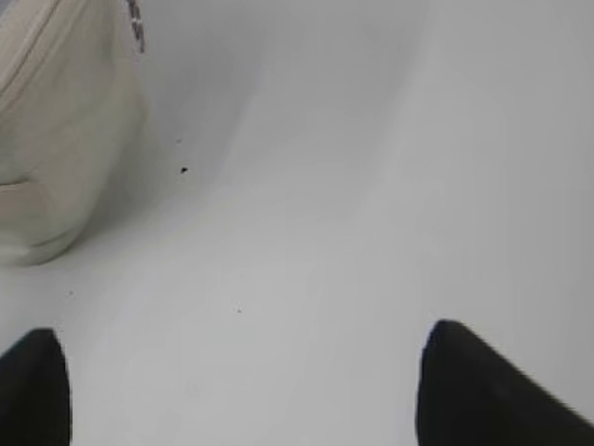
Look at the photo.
- Quick sanity check: the bag at <58, 128> more than 0.43 m out from the camera? Answer yes or no.
- No
- Compute the depth of the surface at <14, 371> in camera coordinates. Round it.
- ~0.10 m
- Quick one: depth of the surface at <55, 353>? Round it.
- ~0.11 m
- the depth at the surface at <553, 25>? Round it.
- ~0.42 m
- From the surface at <486, 415>, how far is the bag at <58, 128>? Round it.
- ~0.24 m
